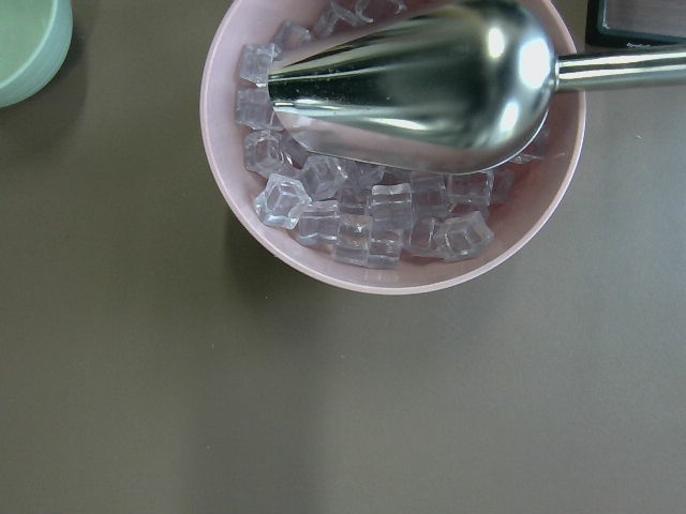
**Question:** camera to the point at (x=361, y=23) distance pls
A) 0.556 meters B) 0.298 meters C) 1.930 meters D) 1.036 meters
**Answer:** B

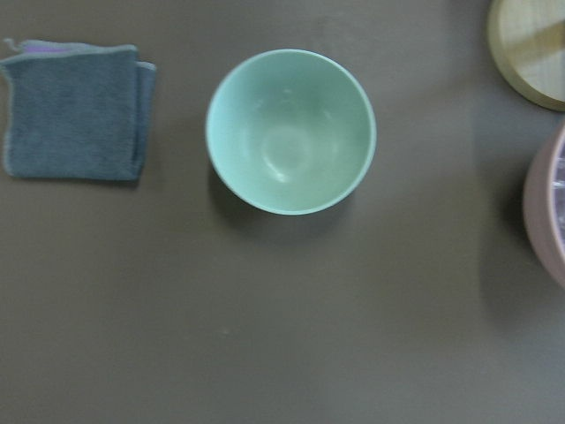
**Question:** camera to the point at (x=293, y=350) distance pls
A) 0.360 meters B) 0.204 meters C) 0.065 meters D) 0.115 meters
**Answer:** A

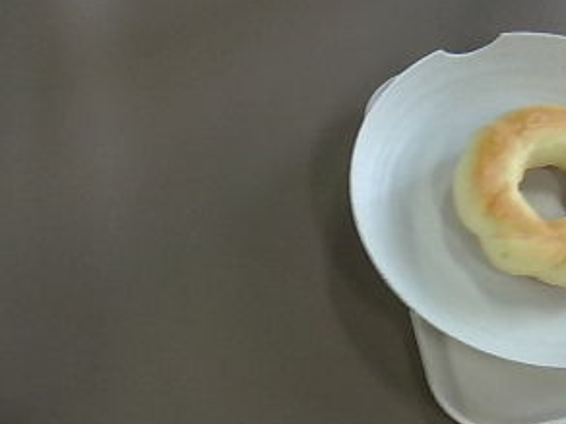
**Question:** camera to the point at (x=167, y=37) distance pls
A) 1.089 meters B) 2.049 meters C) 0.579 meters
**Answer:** C

